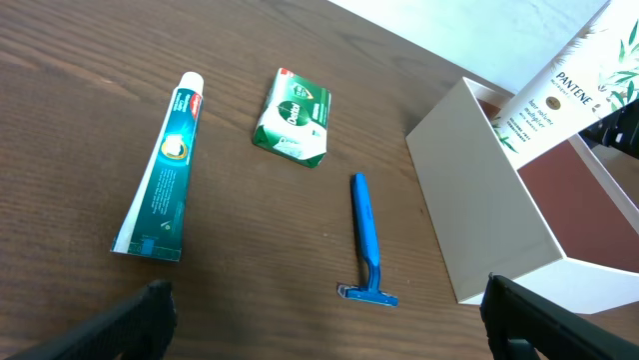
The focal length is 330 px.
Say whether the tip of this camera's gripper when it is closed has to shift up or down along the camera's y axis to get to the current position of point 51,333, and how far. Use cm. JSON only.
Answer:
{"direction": "down", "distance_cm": 3.4}

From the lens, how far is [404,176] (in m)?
0.335

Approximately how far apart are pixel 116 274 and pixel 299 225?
0.380 ft

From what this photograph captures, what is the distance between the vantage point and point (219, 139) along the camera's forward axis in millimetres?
251

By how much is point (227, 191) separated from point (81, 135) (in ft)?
0.315

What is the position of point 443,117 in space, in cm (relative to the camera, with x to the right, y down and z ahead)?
(12.2, -6.3, 32.4)

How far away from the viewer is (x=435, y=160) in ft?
1.062

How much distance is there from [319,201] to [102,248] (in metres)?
0.148

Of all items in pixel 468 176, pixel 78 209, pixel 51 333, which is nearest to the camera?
pixel 51 333

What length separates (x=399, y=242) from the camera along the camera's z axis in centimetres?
27.5

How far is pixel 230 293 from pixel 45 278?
0.088 metres

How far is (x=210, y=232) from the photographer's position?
204 mm

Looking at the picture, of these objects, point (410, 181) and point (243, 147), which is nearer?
point (243, 147)

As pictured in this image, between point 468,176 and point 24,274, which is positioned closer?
point 24,274

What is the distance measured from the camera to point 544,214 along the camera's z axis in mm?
397

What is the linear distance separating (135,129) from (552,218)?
1.462 ft

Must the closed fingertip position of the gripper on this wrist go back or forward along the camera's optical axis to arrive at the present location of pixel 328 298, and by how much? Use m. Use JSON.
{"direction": "forward", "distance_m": 0.120}

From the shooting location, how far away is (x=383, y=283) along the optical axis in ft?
0.798

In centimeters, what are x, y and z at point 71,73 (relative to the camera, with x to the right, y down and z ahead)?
(-17.7, -7.5, 22.5)

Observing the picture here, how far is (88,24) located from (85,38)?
0.019 meters

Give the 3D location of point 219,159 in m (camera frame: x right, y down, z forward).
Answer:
(-0.077, -0.016, 0.240)

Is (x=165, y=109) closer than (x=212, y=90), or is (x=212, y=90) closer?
(x=165, y=109)

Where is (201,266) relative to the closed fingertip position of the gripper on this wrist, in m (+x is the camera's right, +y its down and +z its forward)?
(-0.070, 0.016, 0.094)

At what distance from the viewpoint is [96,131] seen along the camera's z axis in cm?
20.8

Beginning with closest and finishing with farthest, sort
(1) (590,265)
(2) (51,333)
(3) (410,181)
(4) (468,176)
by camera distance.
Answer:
(2) (51,333), (1) (590,265), (4) (468,176), (3) (410,181)

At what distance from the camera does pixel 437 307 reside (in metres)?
0.253

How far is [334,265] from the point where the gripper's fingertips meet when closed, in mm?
140
